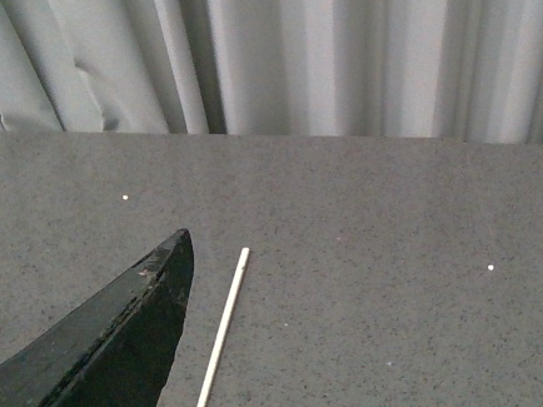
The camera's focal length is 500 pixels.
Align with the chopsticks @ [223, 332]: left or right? left
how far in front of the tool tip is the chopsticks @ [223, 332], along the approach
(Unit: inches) about 7.8 inches
